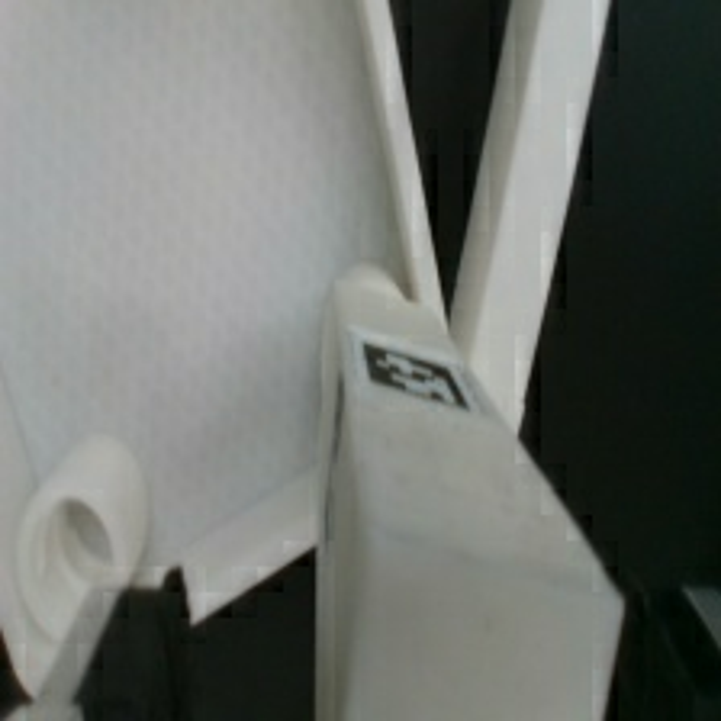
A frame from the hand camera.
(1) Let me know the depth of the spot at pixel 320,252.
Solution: 0.18 metres from the camera.
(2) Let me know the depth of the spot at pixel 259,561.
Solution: 0.18 metres from the camera.
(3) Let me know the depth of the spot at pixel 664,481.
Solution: 0.21 metres from the camera.
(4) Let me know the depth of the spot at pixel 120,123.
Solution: 0.17 metres from the camera.
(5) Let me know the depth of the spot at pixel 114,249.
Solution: 0.18 metres from the camera.
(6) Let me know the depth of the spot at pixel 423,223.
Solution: 0.16 metres from the camera.
